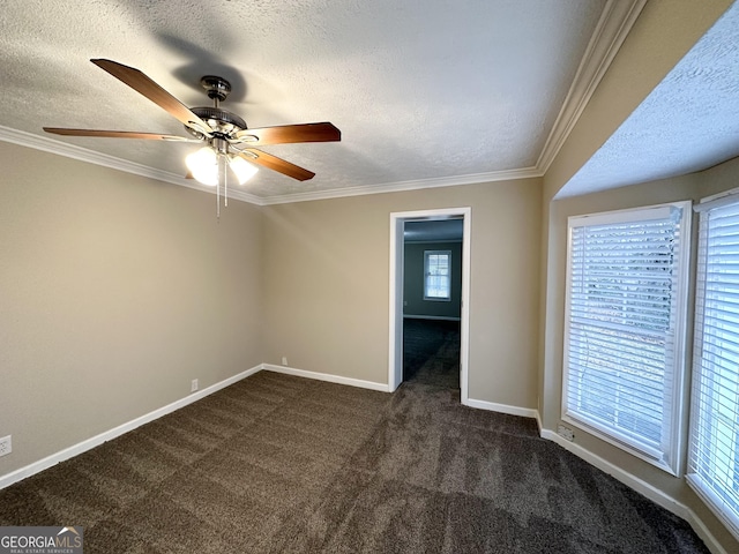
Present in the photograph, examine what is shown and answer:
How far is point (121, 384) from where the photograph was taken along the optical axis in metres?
2.52

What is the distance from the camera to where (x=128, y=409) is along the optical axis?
2.56m

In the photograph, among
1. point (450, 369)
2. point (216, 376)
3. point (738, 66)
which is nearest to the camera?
point (738, 66)

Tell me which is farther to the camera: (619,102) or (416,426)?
(416,426)

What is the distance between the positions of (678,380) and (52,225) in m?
4.44

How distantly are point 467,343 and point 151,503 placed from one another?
112 inches

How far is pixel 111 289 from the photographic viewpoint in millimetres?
2441

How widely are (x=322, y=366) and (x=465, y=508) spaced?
233cm

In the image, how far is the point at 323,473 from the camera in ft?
6.69

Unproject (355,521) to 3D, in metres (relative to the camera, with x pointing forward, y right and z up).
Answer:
(1.65, -0.09, -1.45)

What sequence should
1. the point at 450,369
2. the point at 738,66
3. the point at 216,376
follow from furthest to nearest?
the point at 450,369 → the point at 216,376 → the point at 738,66

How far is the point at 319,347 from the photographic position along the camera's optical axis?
373 centimetres

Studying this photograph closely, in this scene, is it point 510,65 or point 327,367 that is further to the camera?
point 327,367

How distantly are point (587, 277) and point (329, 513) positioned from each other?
2.48 m

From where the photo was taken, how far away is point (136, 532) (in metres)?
1.58

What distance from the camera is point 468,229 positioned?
117 inches

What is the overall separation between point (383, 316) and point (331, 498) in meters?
1.87

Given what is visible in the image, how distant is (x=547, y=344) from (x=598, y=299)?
22.7 inches

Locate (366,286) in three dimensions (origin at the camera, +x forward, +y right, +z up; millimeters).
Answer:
(3443, -36, -122)

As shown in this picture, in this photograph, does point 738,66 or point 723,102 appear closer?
point 738,66

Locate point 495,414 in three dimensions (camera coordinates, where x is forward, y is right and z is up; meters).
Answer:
(2.86, 1.30, -1.42)

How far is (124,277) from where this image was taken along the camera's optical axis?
2523mm

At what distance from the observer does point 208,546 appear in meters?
1.51
